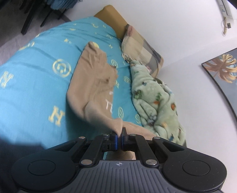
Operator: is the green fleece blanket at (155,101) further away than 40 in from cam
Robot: no
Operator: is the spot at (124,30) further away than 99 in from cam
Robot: no
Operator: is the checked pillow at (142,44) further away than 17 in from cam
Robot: yes
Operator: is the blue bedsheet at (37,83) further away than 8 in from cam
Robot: yes
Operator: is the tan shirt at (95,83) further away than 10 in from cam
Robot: yes
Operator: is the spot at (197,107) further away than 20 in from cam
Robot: yes
